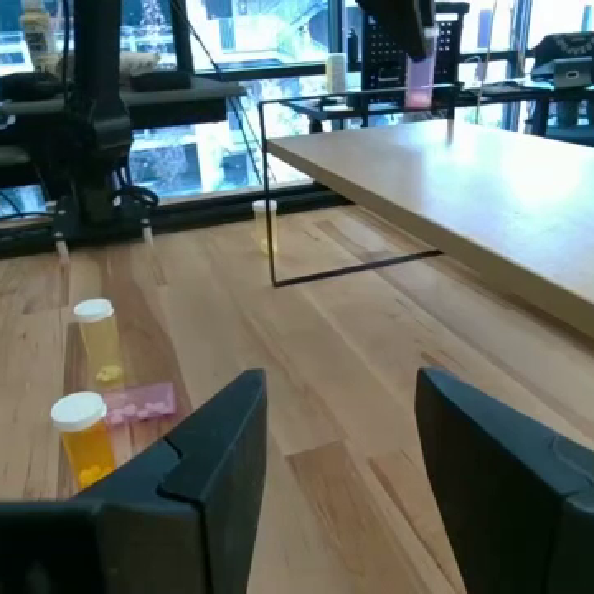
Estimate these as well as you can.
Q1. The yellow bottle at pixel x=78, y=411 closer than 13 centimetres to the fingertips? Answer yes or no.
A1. No.

